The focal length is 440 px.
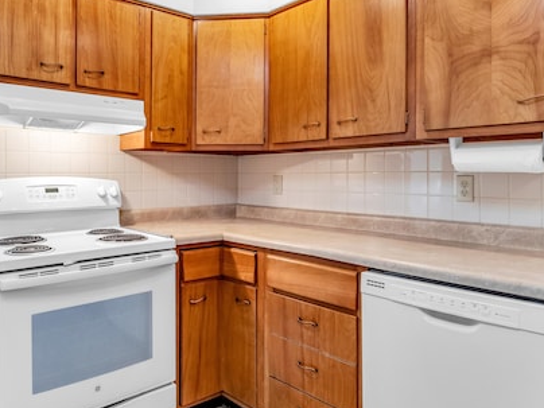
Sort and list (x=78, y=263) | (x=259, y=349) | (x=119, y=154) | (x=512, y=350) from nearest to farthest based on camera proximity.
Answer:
(x=512, y=350) < (x=78, y=263) < (x=259, y=349) < (x=119, y=154)

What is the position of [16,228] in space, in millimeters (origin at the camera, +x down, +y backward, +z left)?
(113, -1881, 1174)

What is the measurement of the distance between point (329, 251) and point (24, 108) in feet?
4.35

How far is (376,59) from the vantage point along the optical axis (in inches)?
74.2

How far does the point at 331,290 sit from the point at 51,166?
1.47m

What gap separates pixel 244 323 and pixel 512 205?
120cm

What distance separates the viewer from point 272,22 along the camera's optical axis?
7.59 ft

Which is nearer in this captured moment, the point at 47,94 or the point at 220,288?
the point at 47,94

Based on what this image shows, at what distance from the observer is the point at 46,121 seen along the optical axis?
5.96 ft

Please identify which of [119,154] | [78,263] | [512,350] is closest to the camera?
[512,350]

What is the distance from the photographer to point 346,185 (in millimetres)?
2376

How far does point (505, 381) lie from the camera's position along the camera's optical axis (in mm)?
1275

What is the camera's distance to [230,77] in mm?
2334

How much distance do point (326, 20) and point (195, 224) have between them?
1256 millimetres

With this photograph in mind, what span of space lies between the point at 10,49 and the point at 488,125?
185 centimetres

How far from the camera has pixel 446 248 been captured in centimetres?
179

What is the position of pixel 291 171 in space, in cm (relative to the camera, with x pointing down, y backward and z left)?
(-19, -262, -10)

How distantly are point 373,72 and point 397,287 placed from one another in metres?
0.92

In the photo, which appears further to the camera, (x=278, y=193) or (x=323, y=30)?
(x=278, y=193)

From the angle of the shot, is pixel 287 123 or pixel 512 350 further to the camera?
pixel 287 123

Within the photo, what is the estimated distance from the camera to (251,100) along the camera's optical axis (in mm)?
2348

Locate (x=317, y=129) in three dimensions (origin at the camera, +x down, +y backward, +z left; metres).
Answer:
(-0.36, -2.13, -0.21)

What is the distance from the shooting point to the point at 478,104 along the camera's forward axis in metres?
1.61
